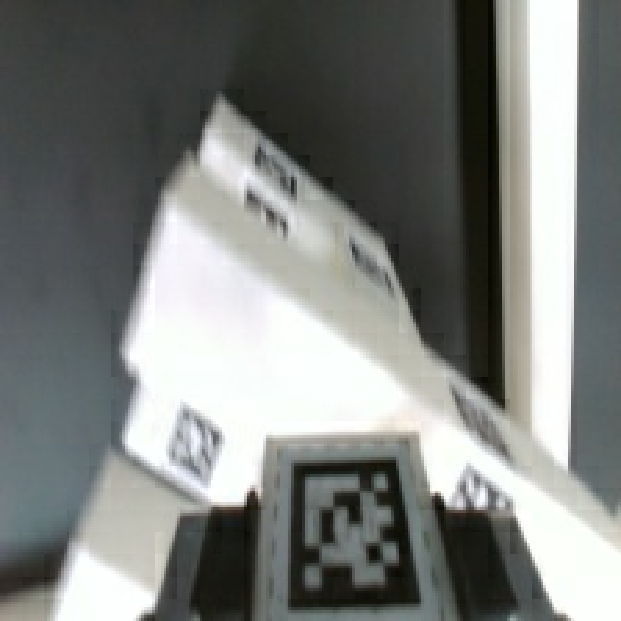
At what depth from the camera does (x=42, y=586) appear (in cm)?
25.1

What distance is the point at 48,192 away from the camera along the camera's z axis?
20.5 centimetres

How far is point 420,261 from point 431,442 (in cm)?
10.3

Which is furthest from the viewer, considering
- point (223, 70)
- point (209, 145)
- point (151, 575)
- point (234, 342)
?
point (223, 70)

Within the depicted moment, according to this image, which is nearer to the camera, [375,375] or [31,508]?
[375,375]

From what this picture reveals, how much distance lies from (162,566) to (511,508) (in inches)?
4.46

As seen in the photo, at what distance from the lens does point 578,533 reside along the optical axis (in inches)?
5.66

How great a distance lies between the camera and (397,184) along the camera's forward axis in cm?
21.7

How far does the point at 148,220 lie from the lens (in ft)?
0.694

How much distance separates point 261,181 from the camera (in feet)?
0.598

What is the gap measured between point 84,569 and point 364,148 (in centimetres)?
15.1

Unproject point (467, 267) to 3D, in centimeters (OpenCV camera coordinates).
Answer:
(8.0, -1.1, 23.0)

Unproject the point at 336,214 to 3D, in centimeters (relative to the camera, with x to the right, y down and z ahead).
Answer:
(1.0, -2.4, 20.6)

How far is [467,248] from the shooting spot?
0.746 feet

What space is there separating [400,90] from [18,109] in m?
0.174

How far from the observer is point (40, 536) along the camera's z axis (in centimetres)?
24.5

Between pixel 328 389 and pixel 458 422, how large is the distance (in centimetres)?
4.3

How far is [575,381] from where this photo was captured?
250mm

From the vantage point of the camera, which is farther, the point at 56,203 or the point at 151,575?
the point at 56,203

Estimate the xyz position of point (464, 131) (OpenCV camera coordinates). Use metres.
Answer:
(0.073, -0.048, 0.214)

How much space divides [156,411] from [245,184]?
0.076m

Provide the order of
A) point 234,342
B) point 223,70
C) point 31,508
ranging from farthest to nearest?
point 31,508, point 223,70, point 234,342
